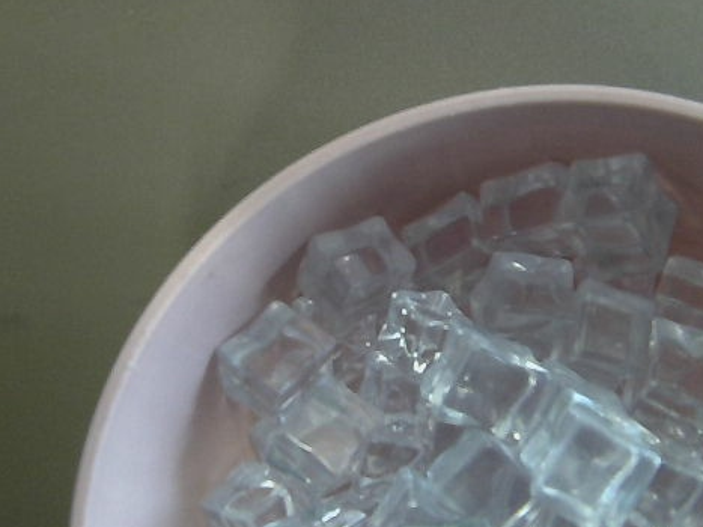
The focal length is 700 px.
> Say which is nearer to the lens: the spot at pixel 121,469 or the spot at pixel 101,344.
The spot at pixel 121,469
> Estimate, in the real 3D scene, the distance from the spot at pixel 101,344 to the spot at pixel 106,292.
About 1.8 centimeters
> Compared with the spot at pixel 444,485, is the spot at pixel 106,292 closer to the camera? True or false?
False
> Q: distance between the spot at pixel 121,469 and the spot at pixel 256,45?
About 14.4 centimeters
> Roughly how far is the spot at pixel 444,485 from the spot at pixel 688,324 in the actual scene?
About 7.8 centimeters
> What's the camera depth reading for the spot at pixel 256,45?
About 23.6 centimeters
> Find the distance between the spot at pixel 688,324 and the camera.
About 18.3 centimeters
